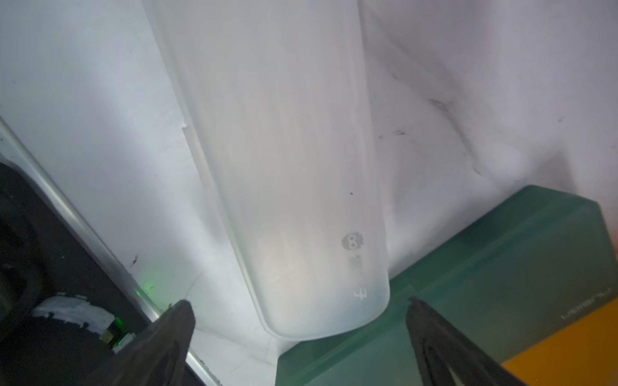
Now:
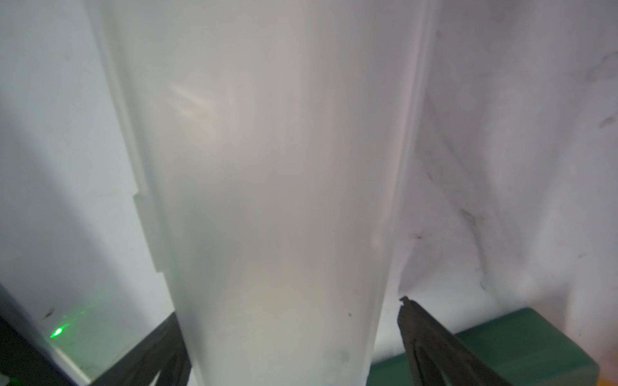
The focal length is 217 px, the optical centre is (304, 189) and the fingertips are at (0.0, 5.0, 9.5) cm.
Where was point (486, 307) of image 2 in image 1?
[487, 192]
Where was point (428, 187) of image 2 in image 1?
[395, 86]
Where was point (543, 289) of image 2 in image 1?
[537, 162]
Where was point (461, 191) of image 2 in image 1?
[424, 83]
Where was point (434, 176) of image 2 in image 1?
[397, 75]
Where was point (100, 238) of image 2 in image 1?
[163, 186]
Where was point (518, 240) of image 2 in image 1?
[492, 118]
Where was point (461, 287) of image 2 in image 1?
[455, 178]
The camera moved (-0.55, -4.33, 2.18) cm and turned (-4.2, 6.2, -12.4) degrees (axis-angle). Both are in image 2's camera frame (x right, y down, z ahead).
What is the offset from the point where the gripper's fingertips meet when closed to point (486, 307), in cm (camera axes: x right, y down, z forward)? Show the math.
Same point in image 1: (487, 192)
Lens distortion: small
With the camera's turn undone = (487, 192) rotated by (4.2, -6.2, 12.4) degrees = (447, 210)
Parallax in y = 210 - 307 = -97 px
Pixels from centre = 210 - 189 = 21 px
Depth = (focal length * move down - pixels from centre * move ahead) / parallax = (217 * (-4.33) - 21 * 2.18) / (-97) = (-939.61 - 45.78) / (-97) = -985.39 / (-97) = 10.2 cm
Right of the camera ≈ 8.6 cm
Down from the camera ≈ 5.2 cm
Offset = (right, down, depth) - fingertips = (8.6, 5.2, 10.2) - (0.0, 5.0, 9.5) = (8.6, 0.2, 0.7) cm
Would the fingertips close on that exact spot? no
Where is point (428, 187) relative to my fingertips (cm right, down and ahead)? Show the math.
Same point in image 1: (395, 86)
Lens distortion: small, but non-square pixels can throw off triangulation
Depth ≈ 8.3 cm
Right of the camera = (x - centre x) * depth / focal length = (428 - 304) * 8.3 / 217 = 4.7 cm
Down from the camera = (y - centre y) * depth / focal length = (187 - 189) * 8.3 / 217 = -0.1 cm
Offset = (right, down, depth) - fingertips = (4.7, -0.1, 8.3) - (0.0, 5.0, 9.5) = (4.7, -5.1, -1.2) cm
Would the fingertips close on that exact spot? no
